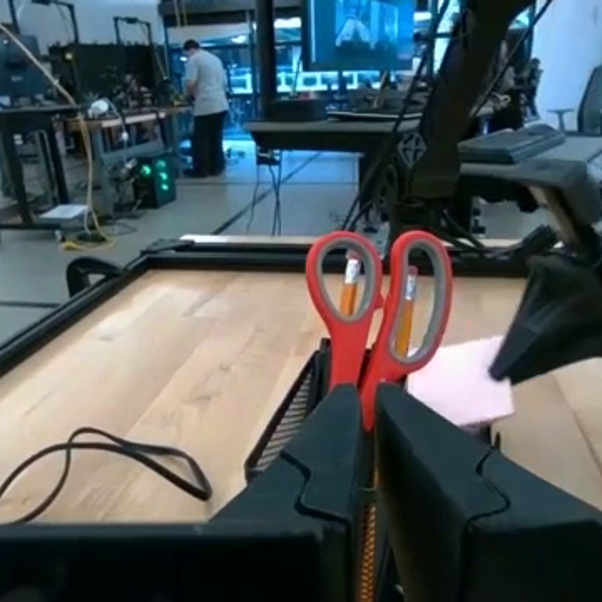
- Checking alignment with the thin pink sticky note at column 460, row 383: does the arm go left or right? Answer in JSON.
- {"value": "right"}
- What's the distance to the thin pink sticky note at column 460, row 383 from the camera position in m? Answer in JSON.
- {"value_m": 0.33}
